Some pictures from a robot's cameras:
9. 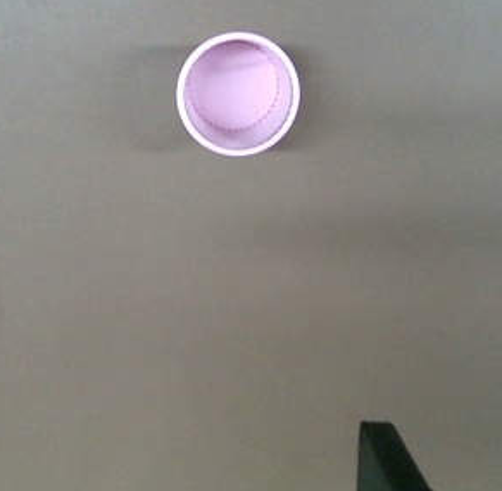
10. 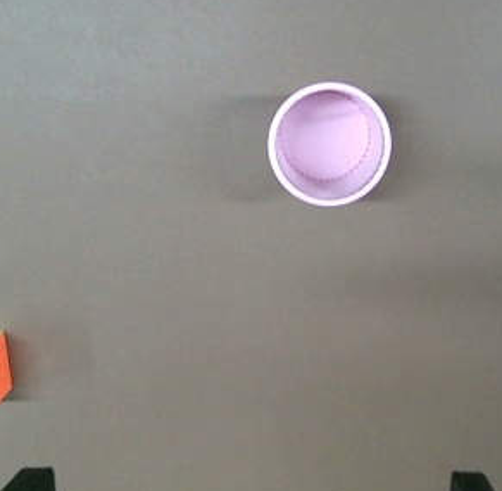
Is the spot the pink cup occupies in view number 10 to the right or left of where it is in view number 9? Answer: right
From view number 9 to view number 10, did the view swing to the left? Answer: yes
